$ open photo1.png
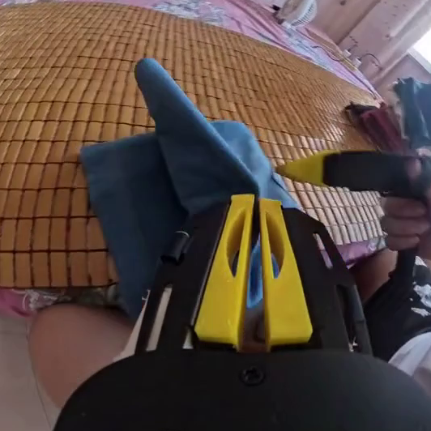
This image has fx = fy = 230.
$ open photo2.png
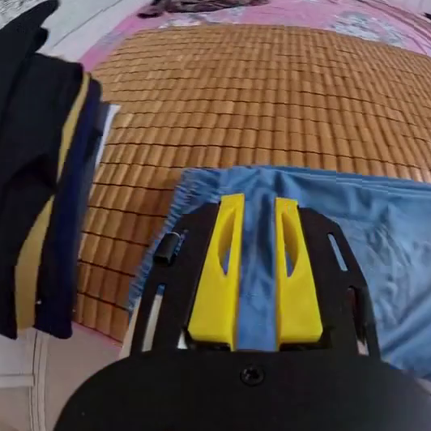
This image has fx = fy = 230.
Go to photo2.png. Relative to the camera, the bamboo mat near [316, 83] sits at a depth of 405mm.
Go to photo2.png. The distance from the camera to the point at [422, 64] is 428mm.
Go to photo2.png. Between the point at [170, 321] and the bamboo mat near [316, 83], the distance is 515mm.
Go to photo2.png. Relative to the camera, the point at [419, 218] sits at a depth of 236mm.
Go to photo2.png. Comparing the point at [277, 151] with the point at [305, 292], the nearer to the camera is the point at [305, 292].
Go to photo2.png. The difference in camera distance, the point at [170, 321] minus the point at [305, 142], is -266mm.
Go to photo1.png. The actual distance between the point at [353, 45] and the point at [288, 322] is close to 2765mm.
